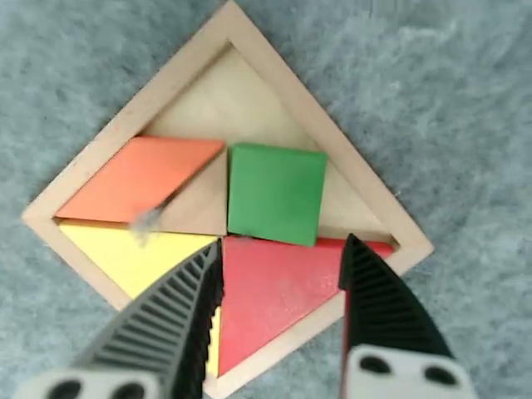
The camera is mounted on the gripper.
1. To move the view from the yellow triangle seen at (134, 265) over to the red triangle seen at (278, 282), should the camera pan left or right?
right
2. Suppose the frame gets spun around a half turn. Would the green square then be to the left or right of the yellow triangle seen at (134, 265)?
left
